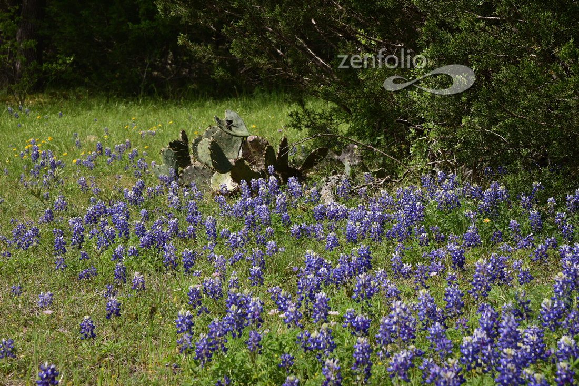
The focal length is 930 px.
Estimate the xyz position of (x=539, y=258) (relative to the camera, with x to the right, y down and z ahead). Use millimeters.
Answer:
(1681, 440, 6238)

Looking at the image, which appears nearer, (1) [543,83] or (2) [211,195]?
(1) [543,83]

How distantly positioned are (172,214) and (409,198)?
2309mm

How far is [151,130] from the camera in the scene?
16.7 m

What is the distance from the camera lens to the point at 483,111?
25.2ft

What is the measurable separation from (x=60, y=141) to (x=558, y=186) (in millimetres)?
9677

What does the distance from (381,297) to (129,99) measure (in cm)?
1795

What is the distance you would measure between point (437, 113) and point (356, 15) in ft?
7.49

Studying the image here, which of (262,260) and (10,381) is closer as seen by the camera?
(10,381)

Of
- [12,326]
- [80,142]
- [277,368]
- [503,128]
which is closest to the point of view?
[277,368]

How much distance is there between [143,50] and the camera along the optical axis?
2544 centimetres

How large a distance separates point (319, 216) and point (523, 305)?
3793mm

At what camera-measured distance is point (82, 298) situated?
21.5ft

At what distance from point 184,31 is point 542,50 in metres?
17.8

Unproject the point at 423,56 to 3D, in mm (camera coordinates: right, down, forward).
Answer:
(1274, -1299, 8797)

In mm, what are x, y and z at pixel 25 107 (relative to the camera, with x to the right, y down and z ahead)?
(-6034, -1951, 21187)

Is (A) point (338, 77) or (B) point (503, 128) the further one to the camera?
(A) point (338, 77)

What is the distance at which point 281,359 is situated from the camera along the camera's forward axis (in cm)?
459

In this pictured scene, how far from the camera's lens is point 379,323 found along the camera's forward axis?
5.32 meters

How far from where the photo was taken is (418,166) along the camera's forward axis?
9.70 meters

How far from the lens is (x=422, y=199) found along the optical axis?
854 centimetres

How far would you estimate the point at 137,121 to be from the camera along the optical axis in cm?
1808

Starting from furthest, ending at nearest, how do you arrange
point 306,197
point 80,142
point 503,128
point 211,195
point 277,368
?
1. point 80,142
2. point 211,195
3. point 306,197
4. point 503,128
5. point 277,368
